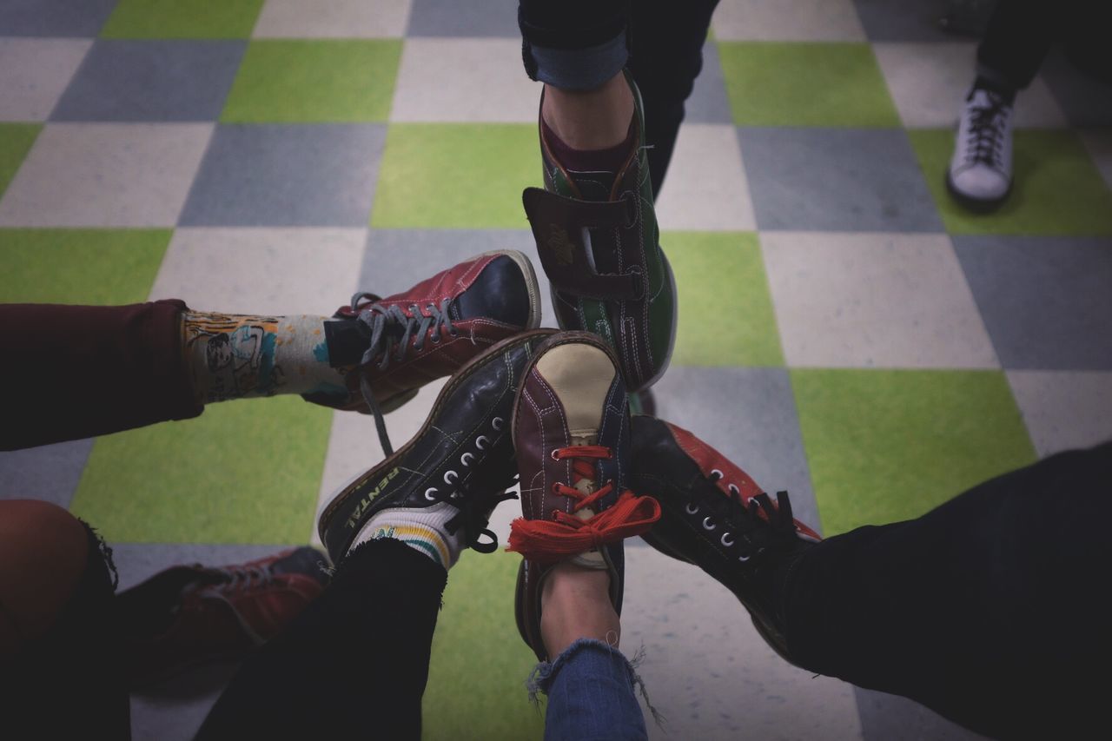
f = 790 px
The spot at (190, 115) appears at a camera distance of 1.445 meters.
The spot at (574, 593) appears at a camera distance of 0.800 meters.
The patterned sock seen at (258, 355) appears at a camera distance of 0.839 meters.
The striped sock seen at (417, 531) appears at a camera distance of 0.813 meters.
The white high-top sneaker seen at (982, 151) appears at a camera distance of 1.313 meters.
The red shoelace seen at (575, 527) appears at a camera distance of 0.816 meters.
